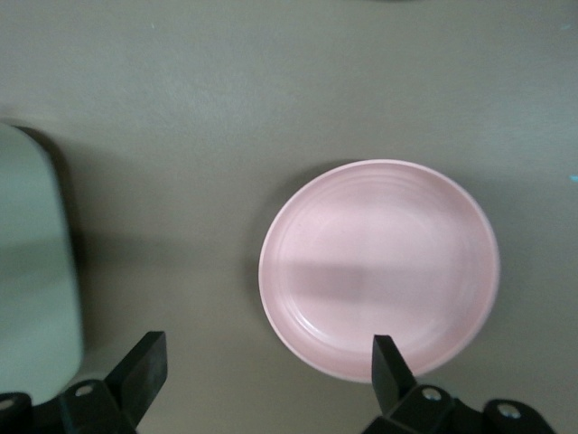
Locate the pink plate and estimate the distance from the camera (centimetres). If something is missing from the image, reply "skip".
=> (379, 267), 31.7 cm
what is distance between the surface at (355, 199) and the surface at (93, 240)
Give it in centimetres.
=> 24.2 cm
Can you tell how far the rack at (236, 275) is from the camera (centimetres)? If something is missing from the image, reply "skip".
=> skip
